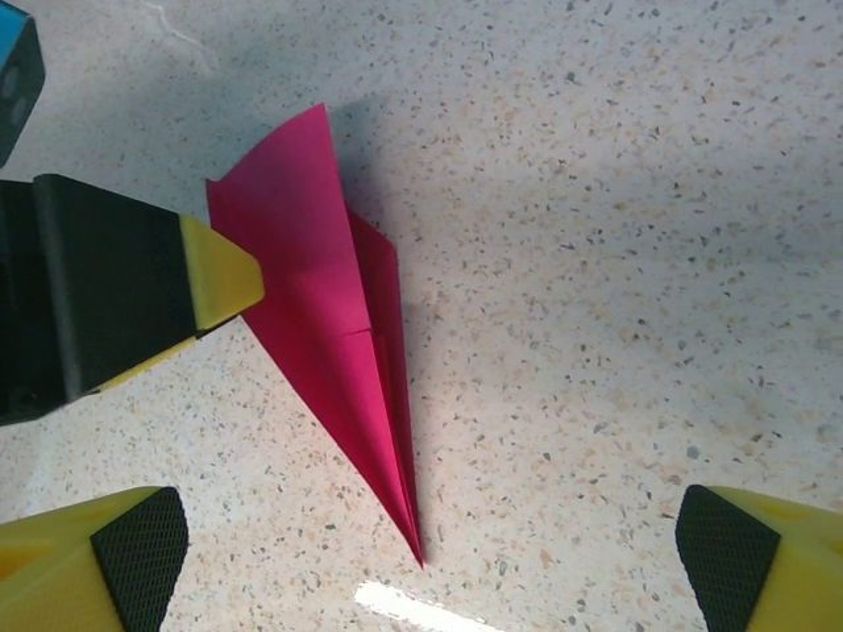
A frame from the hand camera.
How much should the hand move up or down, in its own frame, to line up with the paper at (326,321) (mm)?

24 mm down

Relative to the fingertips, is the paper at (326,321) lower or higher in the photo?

higher

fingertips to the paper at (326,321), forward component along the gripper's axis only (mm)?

approx. 127 mm

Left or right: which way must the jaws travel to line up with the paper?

left

